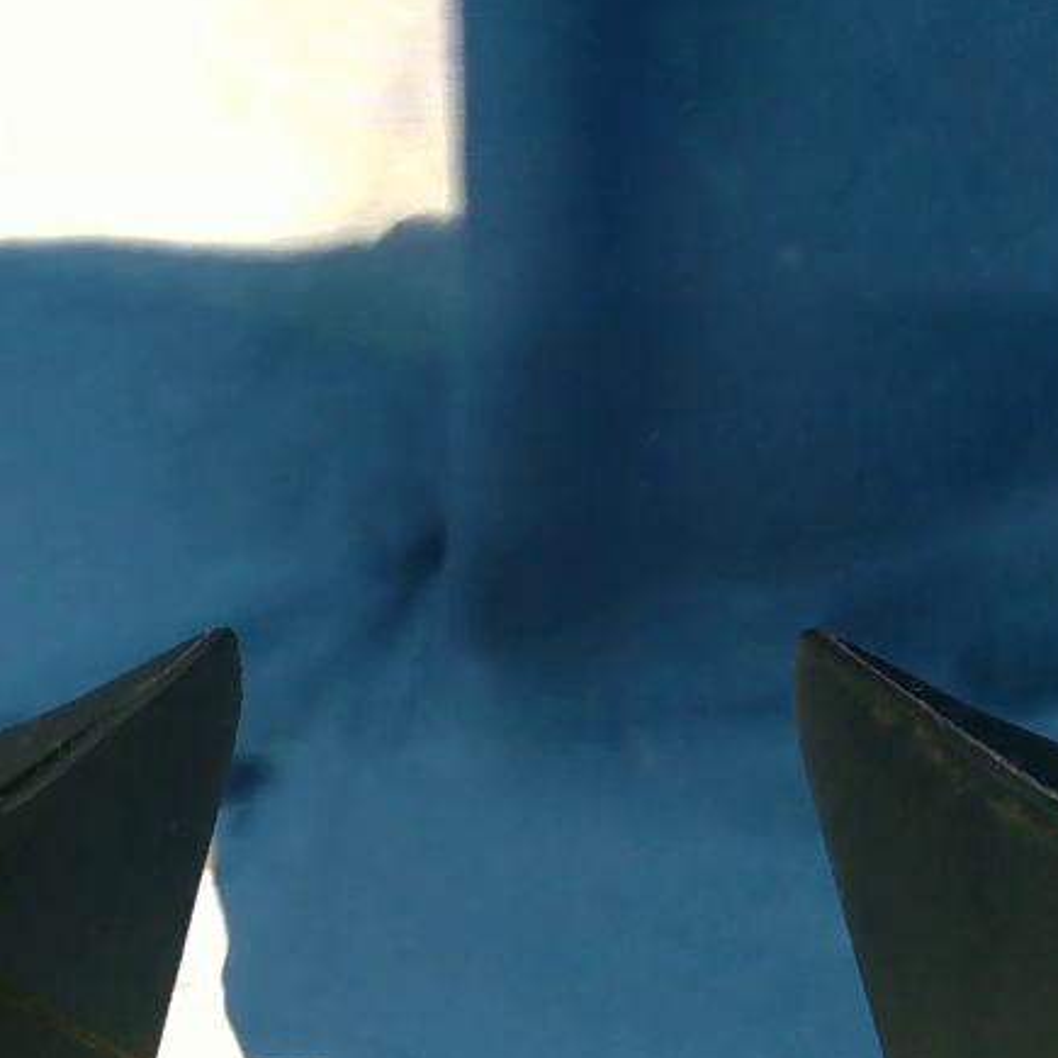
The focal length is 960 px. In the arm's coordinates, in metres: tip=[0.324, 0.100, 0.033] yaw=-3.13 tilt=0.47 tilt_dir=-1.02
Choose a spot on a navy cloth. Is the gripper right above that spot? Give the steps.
Navy cloth: at (847, 307)
Spot straight below the gripper: (542, 596)
Offset right in the picture ≈ 0.043 m
Offset up in the picture ≈ 0.054 m
Picture right, in the arm's axes = (cos(yaw), sin(yaw)) = (cos(-3.13), sin(-3.13)) = (-1.000, -0.012)
Picture up, in the arm's axes = (-sin(yaw), cos(yaw)) = (0.012, -1.000)
Move = offset right * picture right + offset up * picture up = 0.043 * (-1.000, -0.012) + 0.054 * (0.012, -1.000) = (-0.042, -0.055) m
New position = tip + move = (0.324, 0.100) + (-0.042, -0.055) = (0.282, 0.045) m
Distance to move = sqrt((-0.042)^2 + (-0.055)^2) = 0.069 m
Lined up (within 0.02 m)? 0.069 >= 0.02, so no
